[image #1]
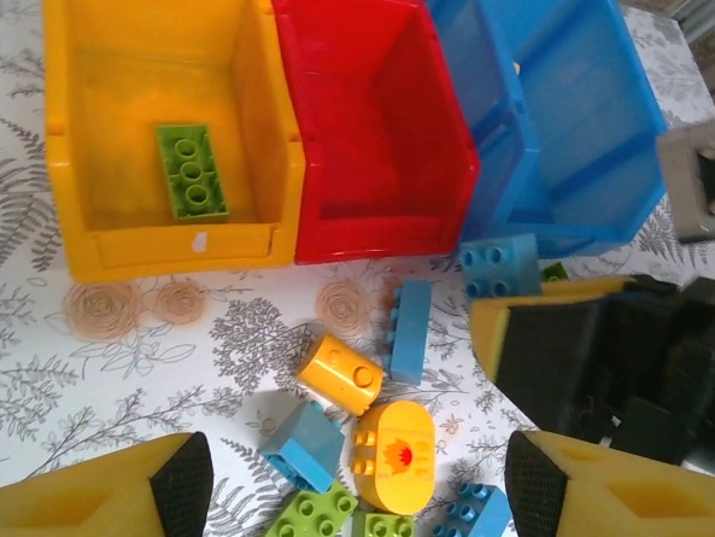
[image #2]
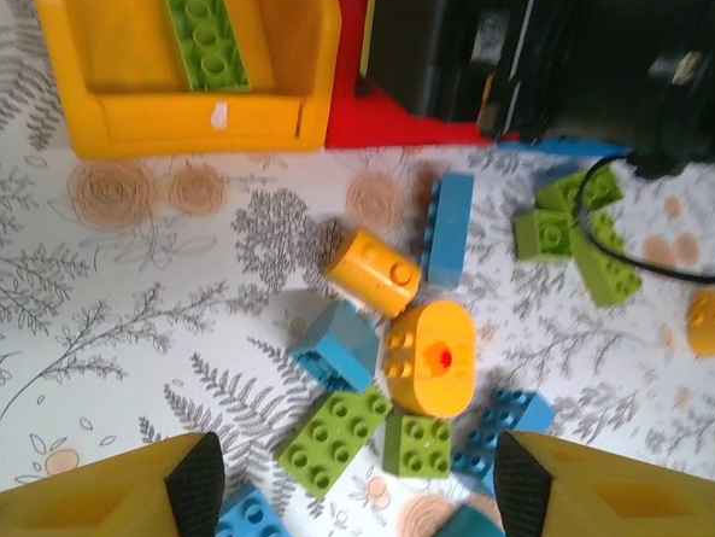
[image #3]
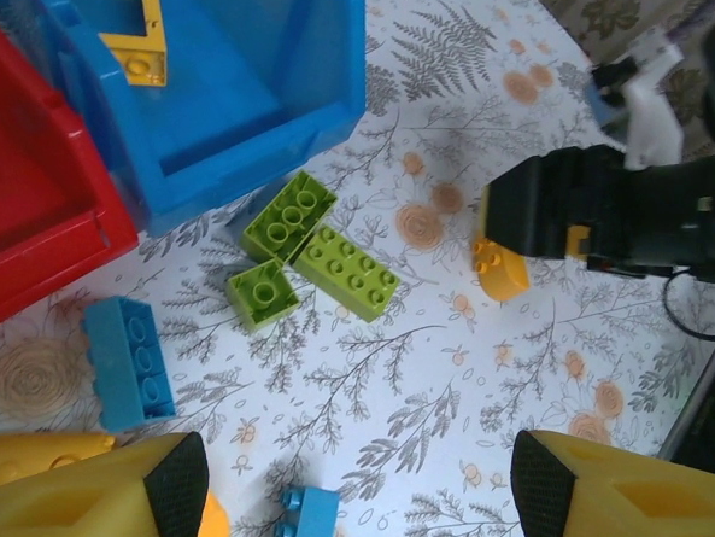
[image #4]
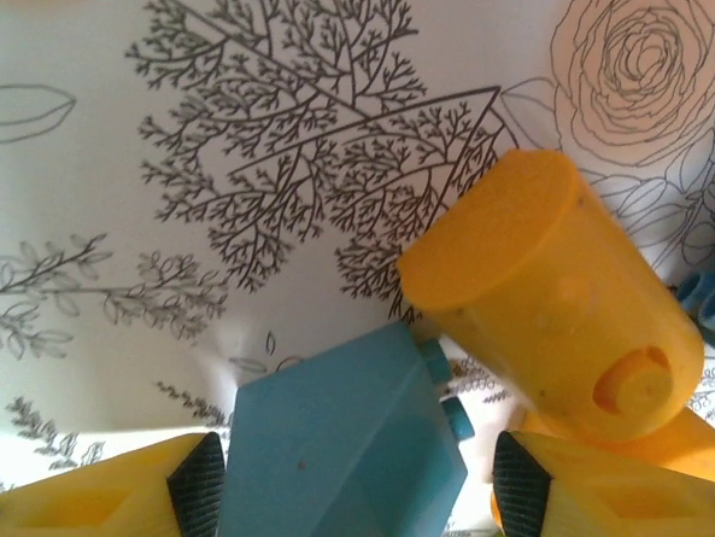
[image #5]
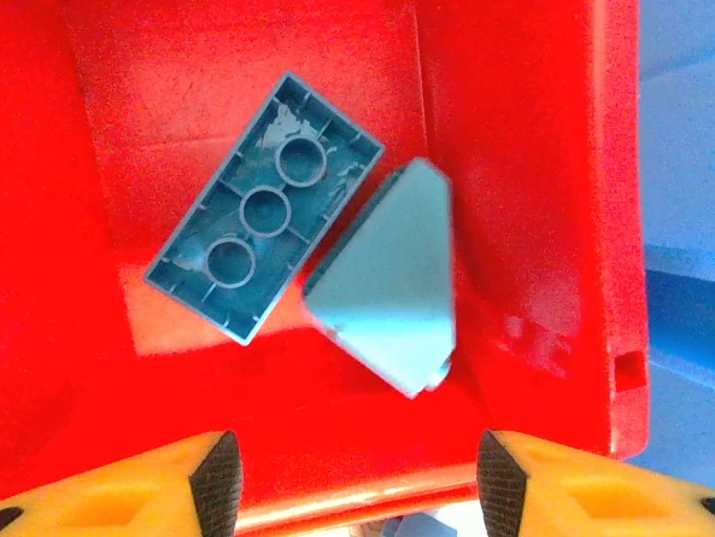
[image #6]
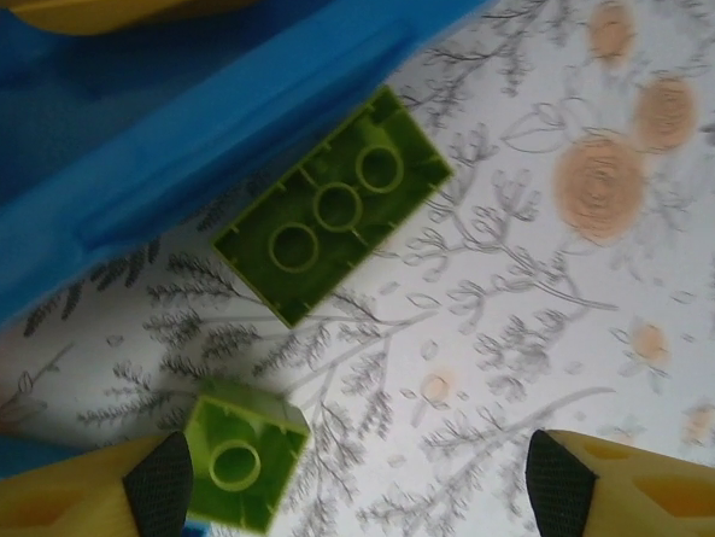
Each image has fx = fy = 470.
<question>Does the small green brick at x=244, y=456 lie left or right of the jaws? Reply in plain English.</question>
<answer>Confirmed: left.</answer>
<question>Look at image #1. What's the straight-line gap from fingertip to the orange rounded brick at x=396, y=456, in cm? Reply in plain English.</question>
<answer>Something like 19.0 centimetres.</answer>
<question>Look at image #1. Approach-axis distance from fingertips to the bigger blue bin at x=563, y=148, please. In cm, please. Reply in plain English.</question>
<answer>36.2 centimetres or so.</answer>
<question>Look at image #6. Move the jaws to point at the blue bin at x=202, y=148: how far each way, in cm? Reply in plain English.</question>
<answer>It needs 2.8 centimetres left and 5.7 centimetres up.</answer>
